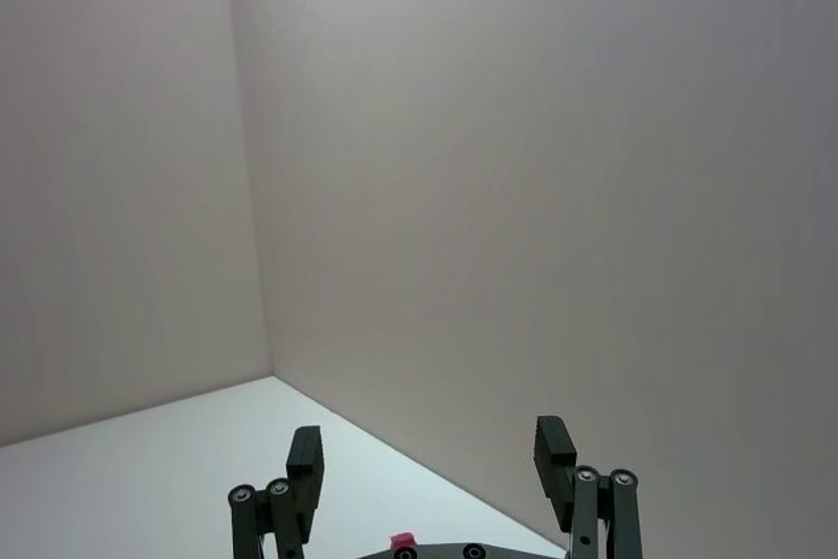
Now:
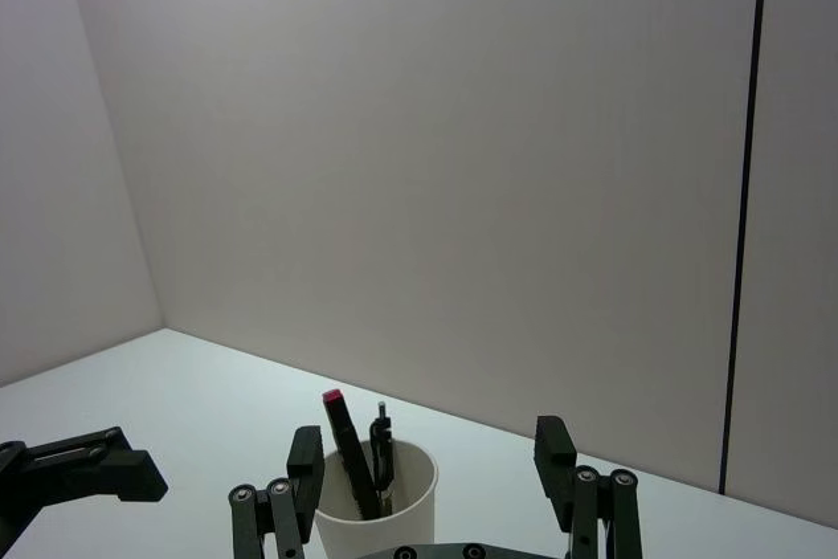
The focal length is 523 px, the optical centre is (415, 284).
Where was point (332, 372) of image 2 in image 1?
[430, 461]
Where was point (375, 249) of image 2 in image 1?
[491, 332]
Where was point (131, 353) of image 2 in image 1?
[235, 399]
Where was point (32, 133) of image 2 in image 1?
[178, 178]
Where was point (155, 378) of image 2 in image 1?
[250, 432]
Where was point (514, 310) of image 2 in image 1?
[663, 439]
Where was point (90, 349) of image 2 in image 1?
[200, 389]
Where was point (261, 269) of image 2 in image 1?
[368, 333]
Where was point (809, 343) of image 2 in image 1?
out of view
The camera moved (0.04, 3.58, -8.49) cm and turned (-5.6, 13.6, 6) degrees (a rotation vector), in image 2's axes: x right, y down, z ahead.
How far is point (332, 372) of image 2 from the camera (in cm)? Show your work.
Same point in image 1: (430, 461)
Lens distortion: small
With the camera's turn undone = (430, 461) rotated by (5.6, -13.6, -6) degrees = (322, 412)
Parallax in y = 412 - 372 = 40 px
Pixels from centre = 412 - 284 = 128 px
Depth = (focal length * move down - pixels from centre * move ahead) / parallax = (523 * 3.58 - 128 * (-8.49)) / 40 = (1872.34 - (-1086.72)) / 40 = 2959.06 / 40 = 74.0 cm
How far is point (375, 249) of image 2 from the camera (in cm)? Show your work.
Same point in image 1: (491, 332)
Lens distortion: small
With the camera's turn undone = (491, 332) rotated by (5.6, -13.6, -6) degrees = (368, 279)
Parallax in y = 279 - 249 = 30 px
Pixels from centre = 279 - 284 = -5 px
Depth = (focal length * move down - pixels from centre * move ahead) / parallax = (523 * 3.58 - (-5) * (-8.49)) / 30 = (1872.34 - 42.45) / 30 = 1829.89 / 30 = 61.0 cm
